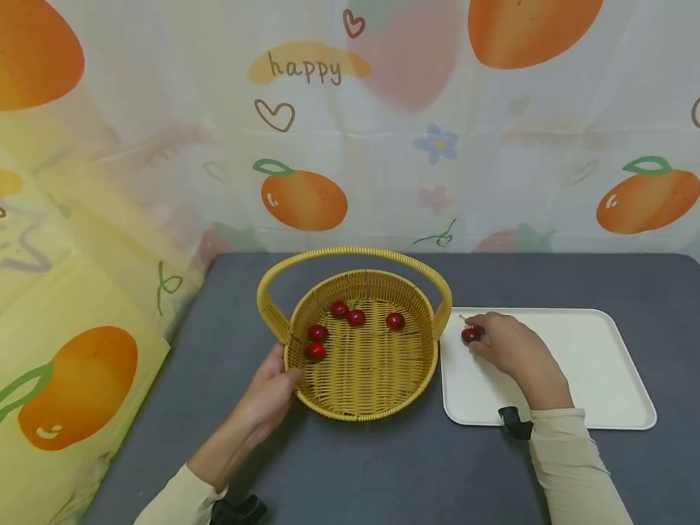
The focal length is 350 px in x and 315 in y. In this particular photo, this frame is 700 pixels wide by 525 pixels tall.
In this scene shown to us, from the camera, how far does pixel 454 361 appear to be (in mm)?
559

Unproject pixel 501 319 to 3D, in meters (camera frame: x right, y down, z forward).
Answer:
(0.218, 0.091, 0.486)

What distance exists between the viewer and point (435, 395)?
0.524m

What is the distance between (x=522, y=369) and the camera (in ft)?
1.363

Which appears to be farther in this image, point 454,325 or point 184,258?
point 184,258

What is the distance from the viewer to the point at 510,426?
0.432m

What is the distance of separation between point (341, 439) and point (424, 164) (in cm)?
47.5

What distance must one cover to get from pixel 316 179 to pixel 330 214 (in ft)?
0.296

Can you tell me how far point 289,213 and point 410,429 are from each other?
1.538 ft

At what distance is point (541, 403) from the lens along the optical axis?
1.291 feet

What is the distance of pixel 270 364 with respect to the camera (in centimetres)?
48.4

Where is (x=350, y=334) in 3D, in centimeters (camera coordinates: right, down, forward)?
(0.2, 14.1, 62.0)

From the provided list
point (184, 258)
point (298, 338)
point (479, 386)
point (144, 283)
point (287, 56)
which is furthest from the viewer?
point (184, 258)

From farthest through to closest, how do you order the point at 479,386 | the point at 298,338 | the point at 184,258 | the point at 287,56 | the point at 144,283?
the point at 184,258
the point at 144,283
the point at 298,338
the point at 479,386
the point at 287,56

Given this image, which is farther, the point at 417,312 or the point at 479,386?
the point at 417,312

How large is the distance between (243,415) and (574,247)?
0.675m

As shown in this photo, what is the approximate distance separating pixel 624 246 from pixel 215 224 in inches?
33.12

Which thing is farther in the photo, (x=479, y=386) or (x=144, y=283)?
(x=144, y=283)

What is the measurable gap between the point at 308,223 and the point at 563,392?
53.1cm

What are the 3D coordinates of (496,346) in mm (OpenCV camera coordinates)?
(201, 128, 464)

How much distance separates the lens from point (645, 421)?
1.466ft

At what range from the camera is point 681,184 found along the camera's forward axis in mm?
531

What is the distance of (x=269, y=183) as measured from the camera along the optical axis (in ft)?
2.112
